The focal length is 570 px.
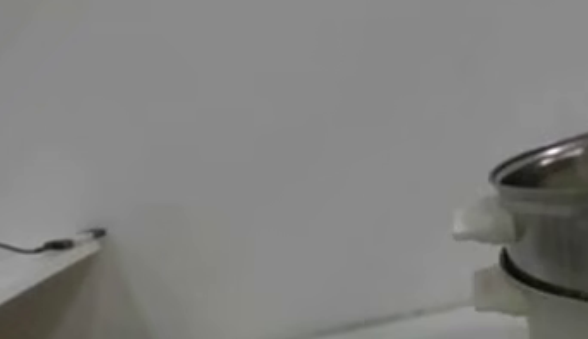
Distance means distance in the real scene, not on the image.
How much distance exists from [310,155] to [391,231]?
15.0 cm

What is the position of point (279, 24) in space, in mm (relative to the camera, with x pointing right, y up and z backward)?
(-18, 183, -750)

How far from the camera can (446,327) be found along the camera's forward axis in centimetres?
70.4

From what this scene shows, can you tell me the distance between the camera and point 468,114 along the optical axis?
735mm

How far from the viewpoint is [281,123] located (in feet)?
2.508

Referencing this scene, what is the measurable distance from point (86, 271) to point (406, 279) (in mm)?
460

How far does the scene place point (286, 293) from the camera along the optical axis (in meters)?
0.792

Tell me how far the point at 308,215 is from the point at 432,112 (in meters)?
0.214

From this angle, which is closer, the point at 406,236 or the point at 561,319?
the point at 561,319

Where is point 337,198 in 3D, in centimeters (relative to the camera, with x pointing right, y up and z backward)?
(6.0, -4.1, -76.7)

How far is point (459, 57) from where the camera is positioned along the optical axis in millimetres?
728

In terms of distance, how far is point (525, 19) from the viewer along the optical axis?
71.4cm

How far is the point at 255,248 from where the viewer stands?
78.9cm

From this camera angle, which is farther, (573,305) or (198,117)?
(198,117)

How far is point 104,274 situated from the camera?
2.683 feet

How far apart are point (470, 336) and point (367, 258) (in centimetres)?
17.6

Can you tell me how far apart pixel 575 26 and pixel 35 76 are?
70.9cm

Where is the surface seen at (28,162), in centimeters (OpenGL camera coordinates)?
(-37.3, 0.8, -81.1)

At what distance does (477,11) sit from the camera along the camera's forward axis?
71.9 centimetres

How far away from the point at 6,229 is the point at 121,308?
201 millimetres
